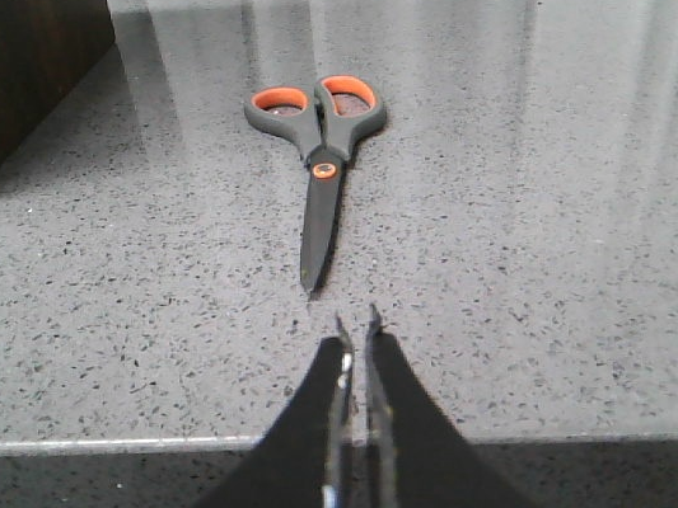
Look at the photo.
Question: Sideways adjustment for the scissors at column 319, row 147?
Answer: Left 0.6 in

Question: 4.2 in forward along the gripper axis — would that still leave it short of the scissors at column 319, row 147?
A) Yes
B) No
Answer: A

